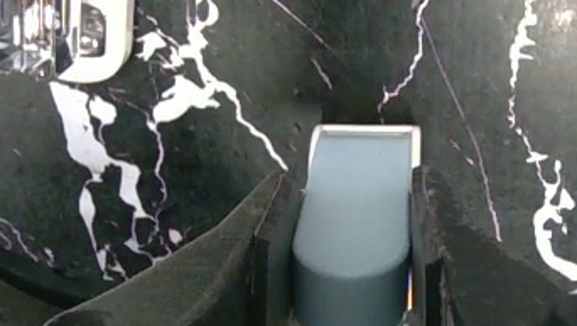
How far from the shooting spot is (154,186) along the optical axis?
0.220 metres

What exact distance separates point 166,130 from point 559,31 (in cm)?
11.0

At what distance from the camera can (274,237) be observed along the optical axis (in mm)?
111

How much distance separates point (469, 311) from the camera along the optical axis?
0.249 feet

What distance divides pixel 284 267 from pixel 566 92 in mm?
102

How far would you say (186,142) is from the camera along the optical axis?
8.33 inches

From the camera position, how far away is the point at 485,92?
0.615 feet

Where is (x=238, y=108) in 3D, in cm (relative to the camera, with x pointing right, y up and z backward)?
(-1.3, 1.5, -20.3)

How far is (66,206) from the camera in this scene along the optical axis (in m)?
0.229

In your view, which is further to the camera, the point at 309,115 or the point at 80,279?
the point at 80,279

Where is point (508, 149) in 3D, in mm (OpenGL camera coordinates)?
(60, 4, -194)

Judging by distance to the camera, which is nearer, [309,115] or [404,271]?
[404,271]

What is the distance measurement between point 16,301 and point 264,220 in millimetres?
56

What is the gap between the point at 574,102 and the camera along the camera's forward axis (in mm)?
184

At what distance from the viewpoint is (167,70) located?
202 millimetres

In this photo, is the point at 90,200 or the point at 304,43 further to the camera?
the point at 90,200

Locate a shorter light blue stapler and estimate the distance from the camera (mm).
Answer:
[355, 228], 137 mm

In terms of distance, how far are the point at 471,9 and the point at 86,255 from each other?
139 millimetres
